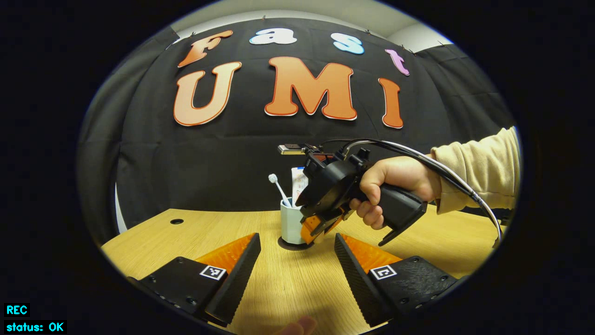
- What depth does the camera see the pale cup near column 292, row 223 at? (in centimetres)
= 29.3
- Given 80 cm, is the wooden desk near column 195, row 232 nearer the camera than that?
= Yes.
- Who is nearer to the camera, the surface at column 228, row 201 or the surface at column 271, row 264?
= surface at column 271, row 264
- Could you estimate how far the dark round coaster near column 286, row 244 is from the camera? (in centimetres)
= 32.3
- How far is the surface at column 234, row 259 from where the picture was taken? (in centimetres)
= 9.2
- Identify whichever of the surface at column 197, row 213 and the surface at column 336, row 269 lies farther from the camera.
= surface at column 197, row 213
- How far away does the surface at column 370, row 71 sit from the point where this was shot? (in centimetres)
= 53.4
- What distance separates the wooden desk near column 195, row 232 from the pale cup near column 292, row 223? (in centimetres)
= 30.1
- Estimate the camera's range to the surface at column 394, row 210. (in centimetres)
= 14.9
